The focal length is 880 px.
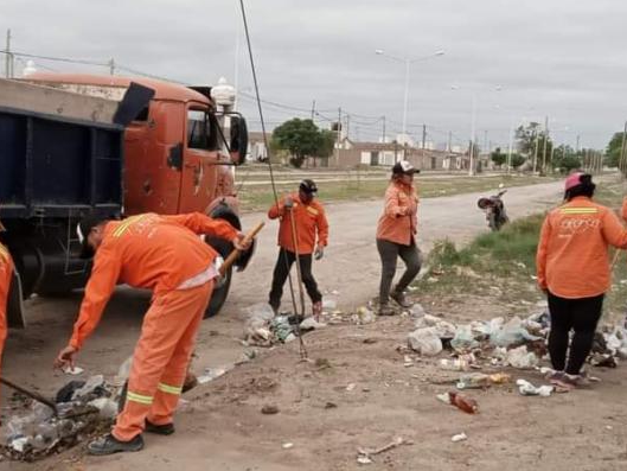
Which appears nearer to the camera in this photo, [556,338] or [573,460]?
[573,460]

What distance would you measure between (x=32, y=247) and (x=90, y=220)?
2.11 ft

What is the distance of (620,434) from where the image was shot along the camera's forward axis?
208 inches

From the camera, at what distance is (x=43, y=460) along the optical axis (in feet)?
16.9

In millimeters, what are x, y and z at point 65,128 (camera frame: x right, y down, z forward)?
(-2121, -914, 7497)

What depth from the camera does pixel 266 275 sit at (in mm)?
12381

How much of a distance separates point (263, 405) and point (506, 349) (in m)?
2.46

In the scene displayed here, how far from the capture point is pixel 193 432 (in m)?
5.31

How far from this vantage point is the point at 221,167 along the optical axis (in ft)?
32.2

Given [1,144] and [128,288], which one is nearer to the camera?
[1,144]

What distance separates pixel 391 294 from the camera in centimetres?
994

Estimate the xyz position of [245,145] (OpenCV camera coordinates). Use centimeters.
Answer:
(-77, -103, 997)

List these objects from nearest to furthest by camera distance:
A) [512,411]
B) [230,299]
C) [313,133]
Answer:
[512,411]
[230,299]
[313,133]

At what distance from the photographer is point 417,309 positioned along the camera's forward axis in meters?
9.50

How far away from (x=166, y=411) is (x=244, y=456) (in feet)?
2.08

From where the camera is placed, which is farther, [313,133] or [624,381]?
[313,133]

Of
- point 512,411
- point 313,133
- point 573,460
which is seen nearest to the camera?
point 573,460

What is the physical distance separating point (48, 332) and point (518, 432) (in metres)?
4.99

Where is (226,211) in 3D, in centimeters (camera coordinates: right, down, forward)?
(-93, -25, 939)

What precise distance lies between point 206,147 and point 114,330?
2186 mm

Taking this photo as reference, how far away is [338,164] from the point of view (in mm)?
75580

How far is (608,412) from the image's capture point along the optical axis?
5.74m

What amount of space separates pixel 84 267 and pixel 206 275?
3200 millimetres
